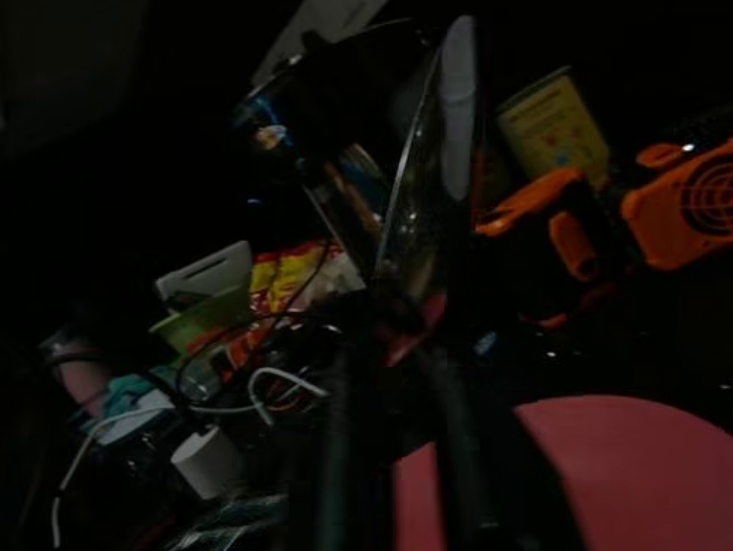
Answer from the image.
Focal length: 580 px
1. What's the straight distance from the plate at (638, 503) over to the spot at (154, 421)? [mm] Just the number.
726
2. Do you think the spot at (207, 388) or the spoon at (449, 121) is closer to the camera?
spoon at (449, 121)
3. Compute the depth of the plate at (638, 503) in camera coordinates. [mm] Just the number.
200
4. How far back from the lens is the spot at (552, 136)? [mm] Just the number.
463
5. If you measured straight from the spot at (446, 48) to the spoon at (449, 121) with a ruler, what would you get? [mm] Just the number.
17
